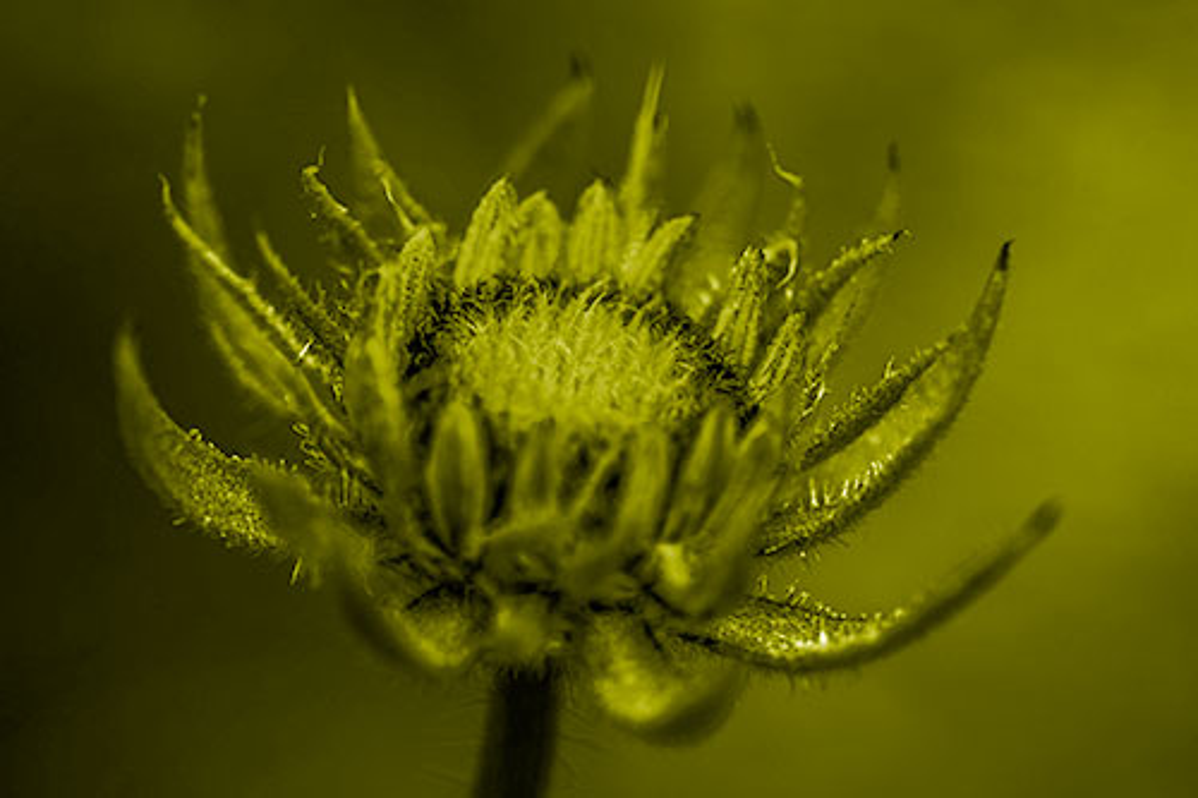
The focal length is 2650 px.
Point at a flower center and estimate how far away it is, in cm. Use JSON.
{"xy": [576, 365], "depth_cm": 12.5}
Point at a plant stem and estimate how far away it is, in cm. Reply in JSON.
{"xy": [518, 736], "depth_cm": 11.9}
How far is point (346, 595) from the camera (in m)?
0.106
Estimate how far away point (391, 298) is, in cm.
12.6
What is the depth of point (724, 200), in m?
0.141
